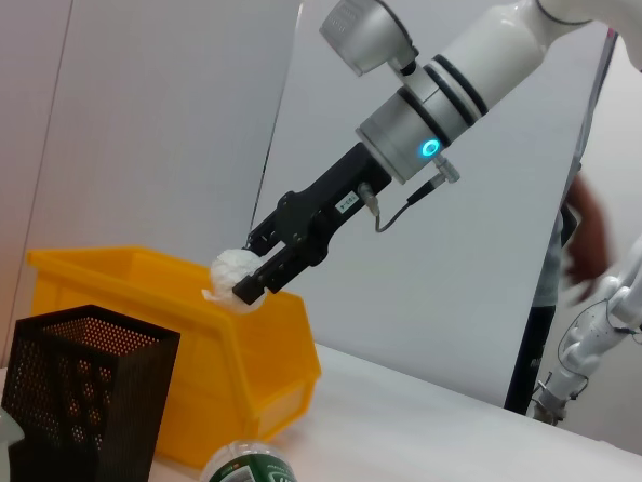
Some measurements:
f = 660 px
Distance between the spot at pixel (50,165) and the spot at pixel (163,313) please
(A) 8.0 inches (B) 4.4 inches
A
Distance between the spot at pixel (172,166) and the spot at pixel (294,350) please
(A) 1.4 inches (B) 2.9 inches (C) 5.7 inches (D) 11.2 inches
D
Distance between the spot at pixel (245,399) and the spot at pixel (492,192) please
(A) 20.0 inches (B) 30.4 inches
A
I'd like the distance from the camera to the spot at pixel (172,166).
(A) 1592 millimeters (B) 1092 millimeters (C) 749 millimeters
C
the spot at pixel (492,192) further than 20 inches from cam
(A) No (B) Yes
B
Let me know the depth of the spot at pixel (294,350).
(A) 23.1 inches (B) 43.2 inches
A
